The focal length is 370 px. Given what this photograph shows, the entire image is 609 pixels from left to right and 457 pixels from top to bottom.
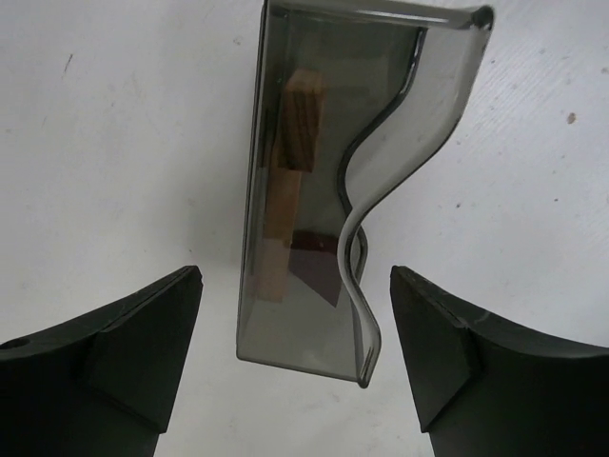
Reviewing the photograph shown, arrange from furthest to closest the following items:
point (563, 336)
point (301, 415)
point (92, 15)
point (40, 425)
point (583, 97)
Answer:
point (301, 415)
point (563, 336)
point (583, 97)
point (92, 15)
point (40, 425)

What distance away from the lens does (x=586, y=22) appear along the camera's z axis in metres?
0.17

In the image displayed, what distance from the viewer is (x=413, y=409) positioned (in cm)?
31.2

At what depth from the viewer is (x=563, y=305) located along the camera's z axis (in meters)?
0.26

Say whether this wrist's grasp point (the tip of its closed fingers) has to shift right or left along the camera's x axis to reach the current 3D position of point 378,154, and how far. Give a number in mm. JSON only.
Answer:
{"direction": "right", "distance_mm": 44}

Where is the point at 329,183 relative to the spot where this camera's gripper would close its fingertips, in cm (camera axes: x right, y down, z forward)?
(1.8, -4.4, 5.8)

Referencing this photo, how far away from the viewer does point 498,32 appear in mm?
171

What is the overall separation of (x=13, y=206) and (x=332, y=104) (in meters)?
0.19

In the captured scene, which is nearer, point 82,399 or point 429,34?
point 82,399

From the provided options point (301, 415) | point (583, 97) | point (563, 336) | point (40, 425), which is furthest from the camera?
point (301, 415)

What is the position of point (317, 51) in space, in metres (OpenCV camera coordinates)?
(0.005, -0.085, 0.174)

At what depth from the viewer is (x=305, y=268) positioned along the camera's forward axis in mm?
233

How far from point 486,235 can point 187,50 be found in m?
0.19

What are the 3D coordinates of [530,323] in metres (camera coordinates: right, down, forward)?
(0.160, 0.064, 0.264)

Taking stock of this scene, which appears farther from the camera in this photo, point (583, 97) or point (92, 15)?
point (583, 97)

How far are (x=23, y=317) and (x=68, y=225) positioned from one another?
9.0 centimetres

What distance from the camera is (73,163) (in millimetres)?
199

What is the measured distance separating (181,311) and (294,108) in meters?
0.08

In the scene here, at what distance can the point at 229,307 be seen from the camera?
0.827ft

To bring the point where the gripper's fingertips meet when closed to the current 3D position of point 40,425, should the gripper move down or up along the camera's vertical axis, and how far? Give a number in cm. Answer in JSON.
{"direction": "down", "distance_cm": 1.7}

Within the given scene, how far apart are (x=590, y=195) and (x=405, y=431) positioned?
241mm

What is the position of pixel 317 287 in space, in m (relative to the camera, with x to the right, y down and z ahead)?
(0.006, 0.034, 0.240)

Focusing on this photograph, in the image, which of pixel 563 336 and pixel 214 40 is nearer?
pixel 214 40

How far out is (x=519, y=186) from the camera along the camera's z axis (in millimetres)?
210

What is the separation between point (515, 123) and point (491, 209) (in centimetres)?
5.0

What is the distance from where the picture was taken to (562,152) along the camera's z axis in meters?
0.20

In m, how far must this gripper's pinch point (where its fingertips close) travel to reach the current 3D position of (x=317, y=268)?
0.08
